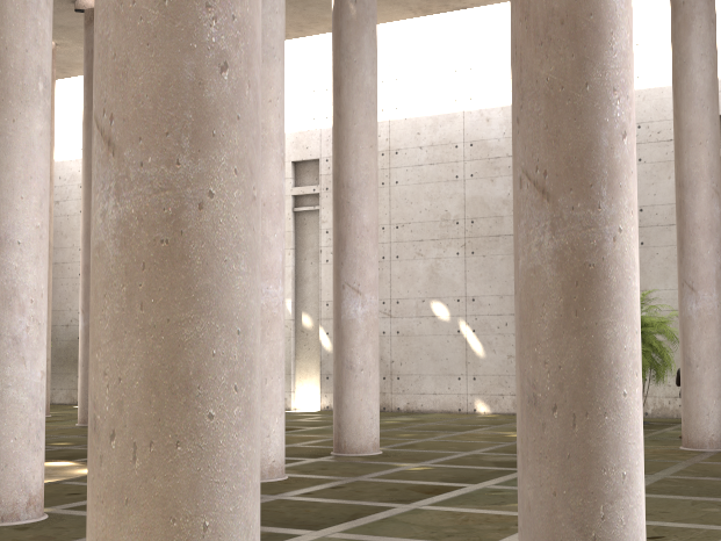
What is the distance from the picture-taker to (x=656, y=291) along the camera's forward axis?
984 inches

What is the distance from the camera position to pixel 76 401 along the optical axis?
114 feet

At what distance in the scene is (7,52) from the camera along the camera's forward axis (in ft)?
37.5

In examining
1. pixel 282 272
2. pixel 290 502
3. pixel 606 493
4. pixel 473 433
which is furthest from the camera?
pixel 473 433

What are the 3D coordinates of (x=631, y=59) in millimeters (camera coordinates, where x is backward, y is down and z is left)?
(-6445, -1342, -1721)

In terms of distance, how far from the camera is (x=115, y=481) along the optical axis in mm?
4665

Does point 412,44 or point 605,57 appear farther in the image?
point 412,44

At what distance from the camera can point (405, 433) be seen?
21585mm

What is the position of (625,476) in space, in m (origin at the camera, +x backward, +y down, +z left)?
(-6.12, 1.25, -1.60)

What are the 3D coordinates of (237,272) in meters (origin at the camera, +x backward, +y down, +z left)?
(-4.83, 0.01, 0.57)

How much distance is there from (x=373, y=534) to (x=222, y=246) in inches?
233

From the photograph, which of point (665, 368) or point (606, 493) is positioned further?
point (665, 368)

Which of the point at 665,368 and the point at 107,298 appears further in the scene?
the point at 665,368

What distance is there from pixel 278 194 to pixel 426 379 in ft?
47.4

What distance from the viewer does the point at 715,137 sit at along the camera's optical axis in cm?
1755

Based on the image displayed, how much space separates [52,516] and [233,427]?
25.1ft

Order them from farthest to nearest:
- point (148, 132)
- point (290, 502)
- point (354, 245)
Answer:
point (354, 245)
point (290, 502)
point (148, 132)

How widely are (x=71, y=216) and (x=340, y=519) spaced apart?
26.7m

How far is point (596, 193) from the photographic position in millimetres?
6201

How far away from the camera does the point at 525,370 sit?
6356mm

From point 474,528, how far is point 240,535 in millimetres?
5848

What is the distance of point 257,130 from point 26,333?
7.12m

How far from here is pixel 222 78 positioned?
4.83 meters
